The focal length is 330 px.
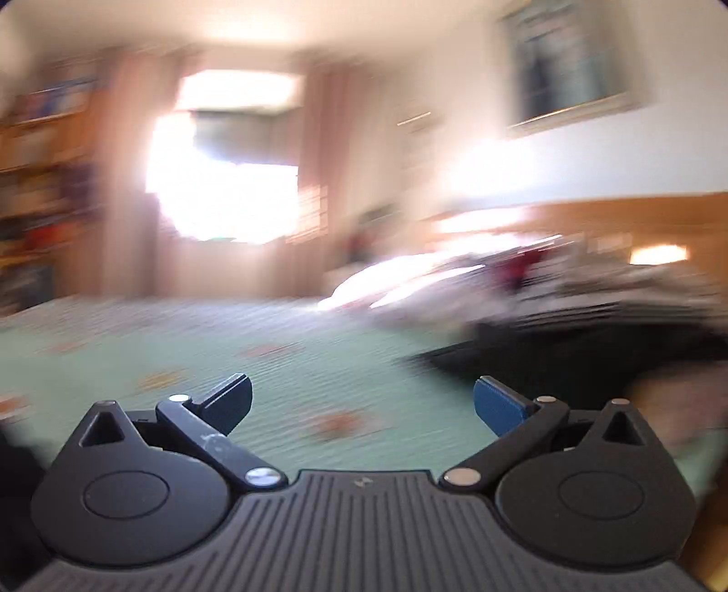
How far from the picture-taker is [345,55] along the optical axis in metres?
2.43

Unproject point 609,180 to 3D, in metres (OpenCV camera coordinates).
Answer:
(0.967, -0.456, 1.025)

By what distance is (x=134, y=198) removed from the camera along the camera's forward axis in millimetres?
2039

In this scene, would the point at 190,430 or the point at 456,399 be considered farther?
the point at 456,399

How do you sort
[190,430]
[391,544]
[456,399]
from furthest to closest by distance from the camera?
1. [456,399]
2. [190,430]
3. [391,544]

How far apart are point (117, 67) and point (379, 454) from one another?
3237mm

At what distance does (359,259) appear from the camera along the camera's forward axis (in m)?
2.59

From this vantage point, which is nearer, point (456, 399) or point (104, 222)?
point (456, 399)

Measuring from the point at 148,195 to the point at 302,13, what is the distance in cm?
178.5

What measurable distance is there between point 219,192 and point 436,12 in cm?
222.9

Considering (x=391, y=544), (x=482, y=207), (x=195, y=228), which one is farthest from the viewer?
(x=195, y=228)

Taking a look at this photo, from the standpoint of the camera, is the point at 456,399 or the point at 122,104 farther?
the point at 122,104

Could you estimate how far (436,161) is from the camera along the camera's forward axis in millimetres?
2185

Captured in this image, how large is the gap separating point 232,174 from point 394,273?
1.99 meters

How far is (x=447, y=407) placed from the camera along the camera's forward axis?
1.674ft

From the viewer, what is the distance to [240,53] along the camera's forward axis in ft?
7.28

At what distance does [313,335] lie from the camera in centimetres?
98.3

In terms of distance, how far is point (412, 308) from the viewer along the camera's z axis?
116.5 centimetres

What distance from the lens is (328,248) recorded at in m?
2.71

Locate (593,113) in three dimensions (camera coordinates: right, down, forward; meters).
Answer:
(0.961, -0.769, 1.034)

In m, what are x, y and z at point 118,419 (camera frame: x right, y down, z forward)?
(-0.062, 0.031, 0.065)

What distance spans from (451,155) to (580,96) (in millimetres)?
1024

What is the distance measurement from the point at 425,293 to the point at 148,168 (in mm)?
2290
